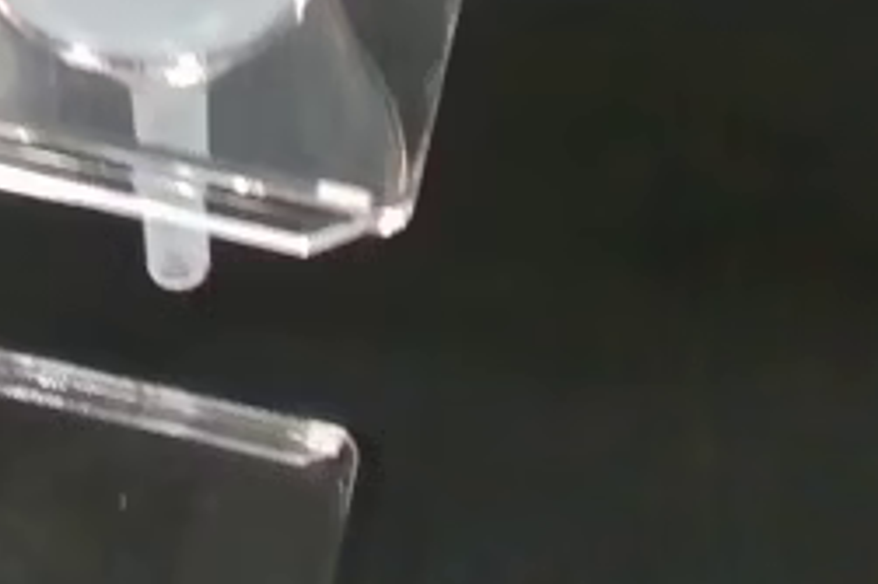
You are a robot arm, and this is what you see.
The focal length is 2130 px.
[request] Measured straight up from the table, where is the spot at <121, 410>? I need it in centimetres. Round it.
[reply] 0 cm.
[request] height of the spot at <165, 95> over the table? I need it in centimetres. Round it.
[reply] 18 cm.
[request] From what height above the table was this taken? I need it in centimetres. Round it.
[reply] 38 cm.
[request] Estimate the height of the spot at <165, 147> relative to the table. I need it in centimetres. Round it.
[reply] 18 cm.
